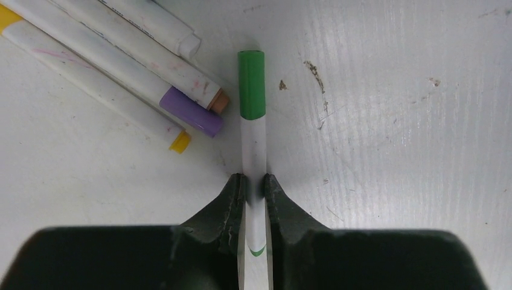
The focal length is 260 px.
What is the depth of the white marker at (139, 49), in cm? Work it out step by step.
Actual size ≈ 1.1 cm
Edge pixels: (134, 58), (148, 37)
Apparent size = √((148 − 134)² + (58 − 37)²) = 25 px
Depth = focal length × actual size ÷ apparent size = 260 × 1.1 ÷ 25 = 11.4 cm
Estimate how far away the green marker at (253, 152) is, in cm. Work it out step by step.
Actual size ≈ 9.0 cm
Edge pixels: (251, 50), (256, 255)
Apparent size = √((256 − 251)² + (255 − 50)²) = 205 px
Depth = focal length × actual size ÷ apparent size = 260 × 9.0 ÷ 205 = 11.4 cm
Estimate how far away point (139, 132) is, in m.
0.144
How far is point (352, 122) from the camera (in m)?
0.135
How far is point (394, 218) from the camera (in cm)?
16.1
